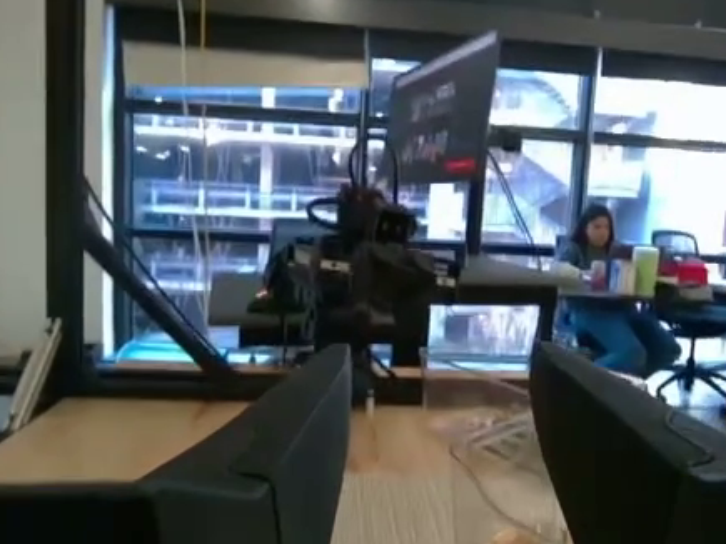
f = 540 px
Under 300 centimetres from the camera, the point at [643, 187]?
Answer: No.
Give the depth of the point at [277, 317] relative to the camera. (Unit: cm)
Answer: It's 101.7 centimetres away.
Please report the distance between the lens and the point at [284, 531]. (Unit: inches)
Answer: 2.5 inches or so.
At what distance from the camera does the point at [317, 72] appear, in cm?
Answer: Its depth is about 330.6 centimetres.
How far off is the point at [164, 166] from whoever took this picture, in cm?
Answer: 343.2 centimetres, roughly.
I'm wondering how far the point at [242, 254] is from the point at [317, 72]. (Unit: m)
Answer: I get 1.220 metres.
